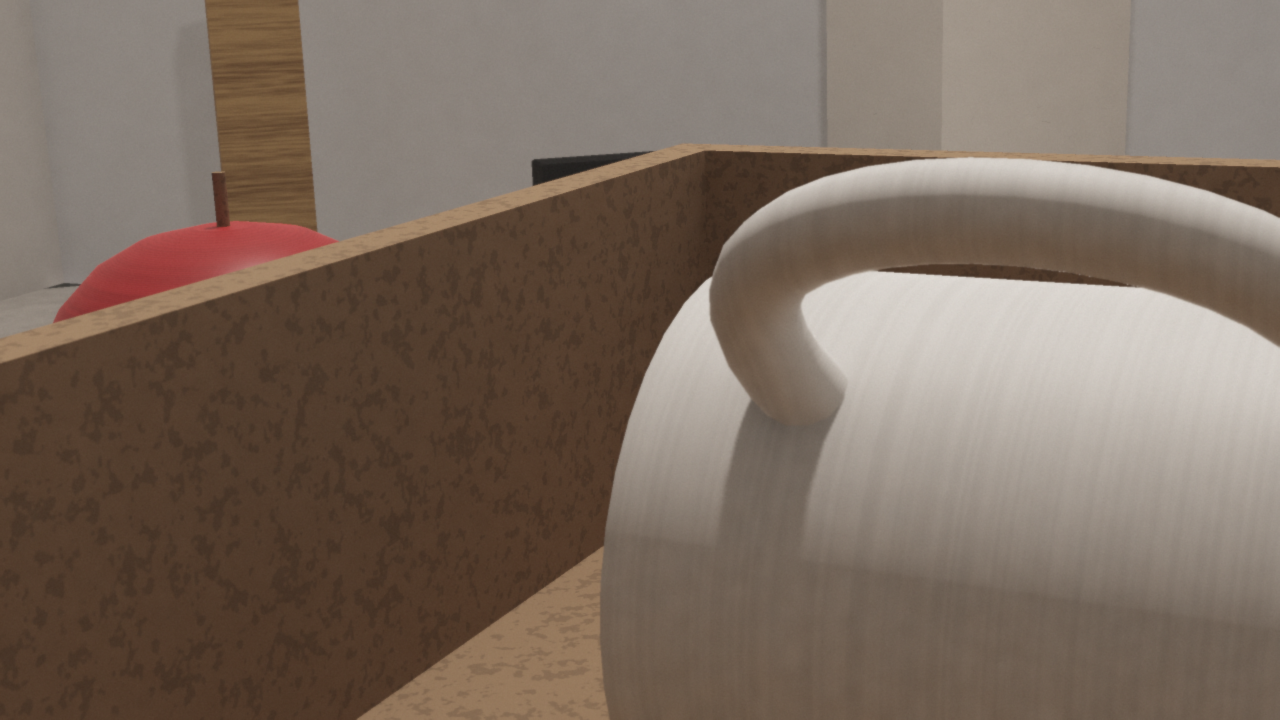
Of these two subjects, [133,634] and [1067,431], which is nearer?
[1067,431]

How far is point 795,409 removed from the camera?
0.604ft

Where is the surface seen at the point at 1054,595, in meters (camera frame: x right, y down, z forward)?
(0.042, 0.024, 0.169)

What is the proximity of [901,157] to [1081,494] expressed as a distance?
6.89 inches

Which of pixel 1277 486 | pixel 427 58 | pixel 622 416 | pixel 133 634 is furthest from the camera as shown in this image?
pixel 427 58

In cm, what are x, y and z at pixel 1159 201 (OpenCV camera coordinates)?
(4.5, -1.4, 14.5)

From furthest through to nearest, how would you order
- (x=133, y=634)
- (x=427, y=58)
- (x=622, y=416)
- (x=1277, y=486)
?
1. (x=427, y=58)
2. (x=622, y=416)
3. (x=133, y=634)
4. (x=1277, y=486)

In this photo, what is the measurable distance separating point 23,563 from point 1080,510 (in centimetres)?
12.1

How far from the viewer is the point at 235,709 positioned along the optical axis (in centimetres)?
23.3

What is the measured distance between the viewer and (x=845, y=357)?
190 millimetres

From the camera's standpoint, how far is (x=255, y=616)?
0.235 m

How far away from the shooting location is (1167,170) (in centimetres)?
31.3

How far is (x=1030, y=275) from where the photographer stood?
33.0cm

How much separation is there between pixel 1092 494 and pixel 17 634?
0.124 meters

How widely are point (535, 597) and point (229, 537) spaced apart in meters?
0.087

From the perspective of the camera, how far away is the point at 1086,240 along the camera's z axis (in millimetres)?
146

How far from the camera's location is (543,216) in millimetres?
297

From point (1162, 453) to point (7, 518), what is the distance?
130 mm

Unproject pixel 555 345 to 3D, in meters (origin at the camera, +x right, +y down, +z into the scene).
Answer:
(-0.016, -0.003, 0.305)

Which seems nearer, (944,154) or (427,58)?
(944,154)

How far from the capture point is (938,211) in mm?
151

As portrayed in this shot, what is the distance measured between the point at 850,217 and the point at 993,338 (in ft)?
0.125
